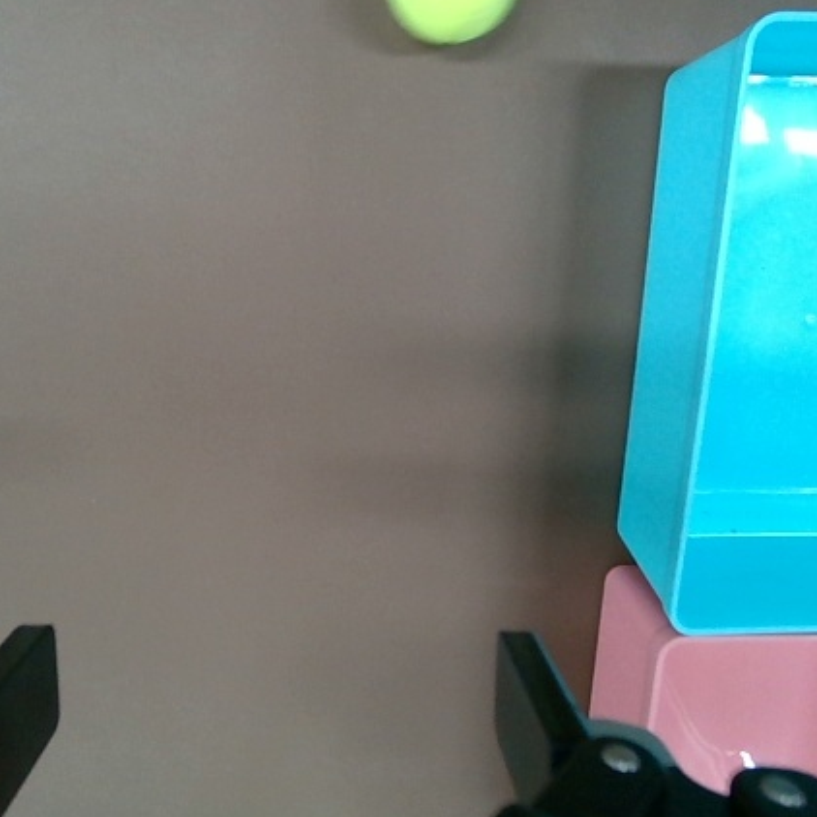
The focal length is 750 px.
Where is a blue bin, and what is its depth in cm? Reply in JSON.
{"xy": [785, 492], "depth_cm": 50.1}
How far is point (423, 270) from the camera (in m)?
0.453
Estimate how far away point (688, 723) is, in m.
0.537
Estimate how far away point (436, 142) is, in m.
0.435
